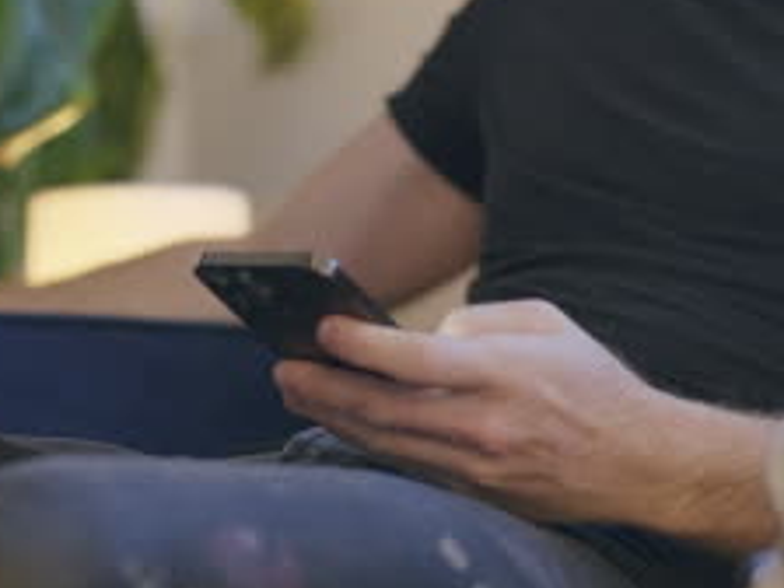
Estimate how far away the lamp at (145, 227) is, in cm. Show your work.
Edges: (22, 253), (250, 197)
Actual size ≈ 27.2 cm
Apparent size = √((250 - 22)² + (253 - 197)²) = 235 px
Focal length ≈ 2270 px
Depth = focal length × actual size / apparent size = 2270 × 27.2 / 235 = 262.7 cm
